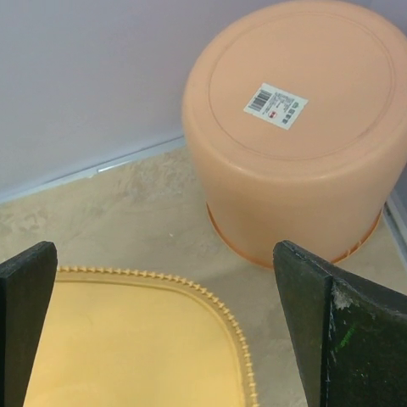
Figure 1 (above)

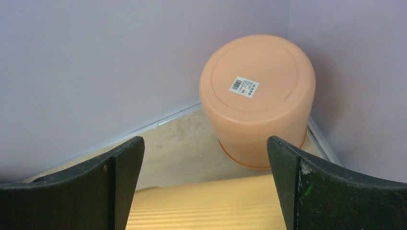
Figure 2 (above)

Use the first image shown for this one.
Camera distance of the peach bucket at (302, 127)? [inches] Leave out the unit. 11.4
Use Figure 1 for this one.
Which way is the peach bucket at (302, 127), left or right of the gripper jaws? right
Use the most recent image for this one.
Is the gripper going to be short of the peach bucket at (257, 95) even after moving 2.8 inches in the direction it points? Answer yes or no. yes
